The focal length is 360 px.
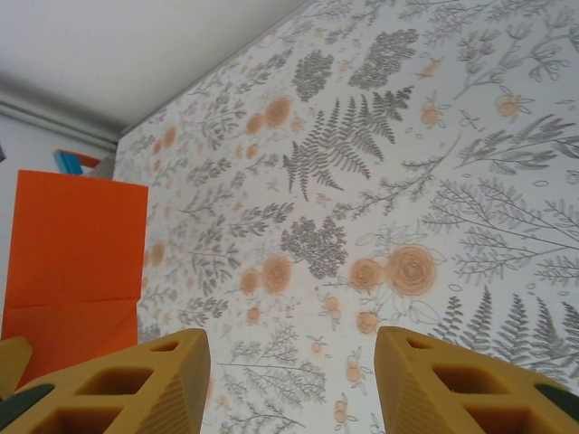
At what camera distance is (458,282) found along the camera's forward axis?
0.256m

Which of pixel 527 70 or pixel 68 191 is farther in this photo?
pixel 68 191

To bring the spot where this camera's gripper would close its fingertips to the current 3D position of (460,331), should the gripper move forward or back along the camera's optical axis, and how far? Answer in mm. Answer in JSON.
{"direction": "forward", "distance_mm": 154}

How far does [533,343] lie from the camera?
0.219m

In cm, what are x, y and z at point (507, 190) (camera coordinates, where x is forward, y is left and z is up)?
(24.6, -15.2, 1.8)

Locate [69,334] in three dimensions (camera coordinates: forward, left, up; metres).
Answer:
(0.272, 0.170, -0.091)

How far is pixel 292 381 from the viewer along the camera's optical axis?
1.096 feet

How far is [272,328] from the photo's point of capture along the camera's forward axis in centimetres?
36.5

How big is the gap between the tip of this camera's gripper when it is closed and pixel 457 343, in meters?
0.200

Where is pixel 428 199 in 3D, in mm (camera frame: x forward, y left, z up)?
(284, -110, 13)

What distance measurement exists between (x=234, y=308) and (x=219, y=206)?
0.138 meters

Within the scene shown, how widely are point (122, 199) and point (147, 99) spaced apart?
1.624 feet

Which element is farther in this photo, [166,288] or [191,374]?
[166,288]

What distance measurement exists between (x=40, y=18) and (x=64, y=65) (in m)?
0.110

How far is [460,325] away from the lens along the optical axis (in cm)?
24.8

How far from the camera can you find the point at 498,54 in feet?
0.885

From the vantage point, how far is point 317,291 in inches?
13.26

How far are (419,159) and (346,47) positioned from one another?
0.538ft

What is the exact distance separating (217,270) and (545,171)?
350 millimetres

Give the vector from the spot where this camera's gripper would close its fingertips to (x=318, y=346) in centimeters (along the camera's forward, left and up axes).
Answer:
(23.0, -2.5, -8.4)

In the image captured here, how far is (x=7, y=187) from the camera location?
67.9 cm

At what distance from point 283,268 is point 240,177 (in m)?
0.144

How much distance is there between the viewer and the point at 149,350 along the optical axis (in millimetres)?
79

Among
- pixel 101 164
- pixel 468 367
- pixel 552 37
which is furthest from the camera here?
pixel 101 164

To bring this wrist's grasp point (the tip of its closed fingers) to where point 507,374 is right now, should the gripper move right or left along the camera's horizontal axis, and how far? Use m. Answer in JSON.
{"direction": "right", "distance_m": 0.041}

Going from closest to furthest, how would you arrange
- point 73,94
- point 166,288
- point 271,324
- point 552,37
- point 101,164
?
point 552,37 → point 271,324 → point 166,288 → point 73,94 → point 101,164

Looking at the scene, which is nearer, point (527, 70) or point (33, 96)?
point (527, 70)
